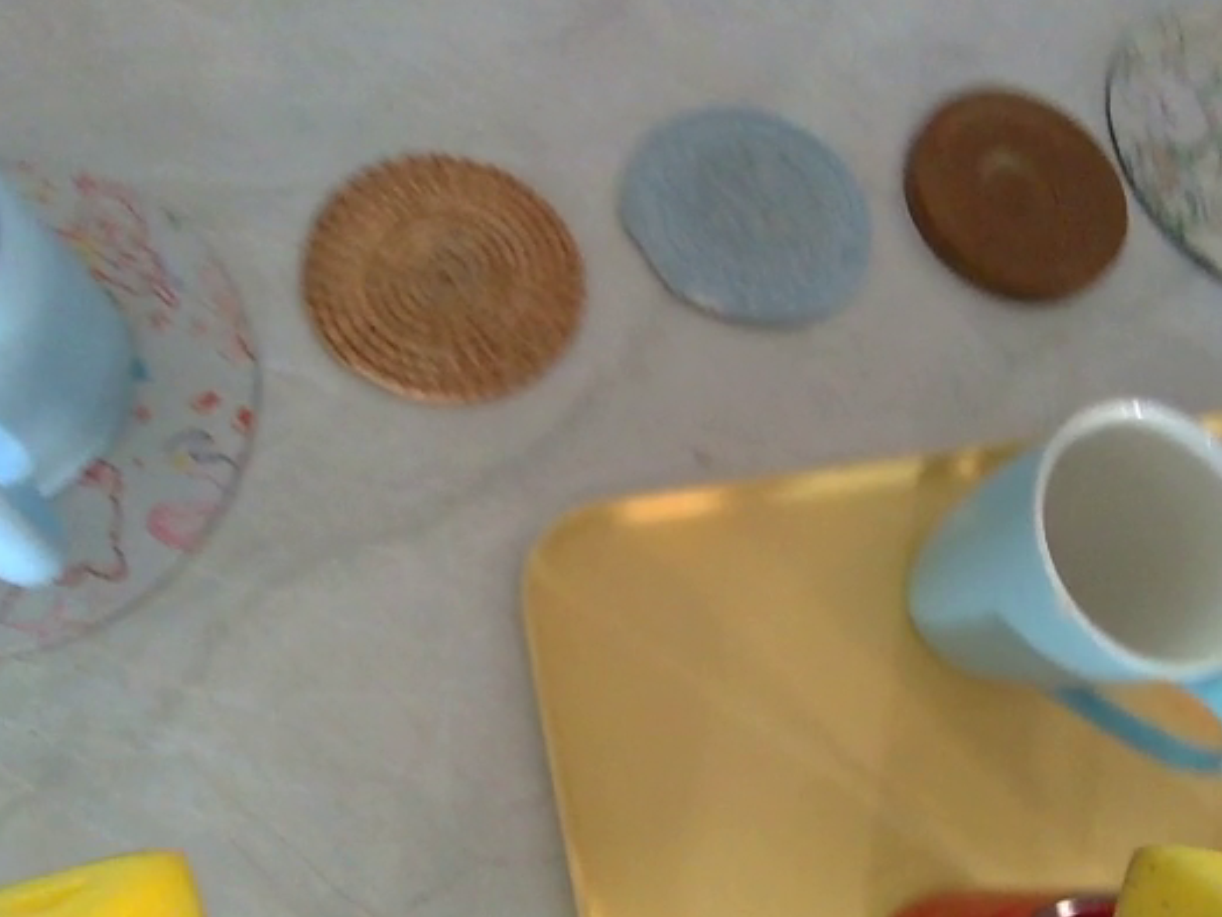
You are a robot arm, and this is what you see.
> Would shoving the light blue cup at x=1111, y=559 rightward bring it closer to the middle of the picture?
no
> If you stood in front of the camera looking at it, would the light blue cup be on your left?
yes
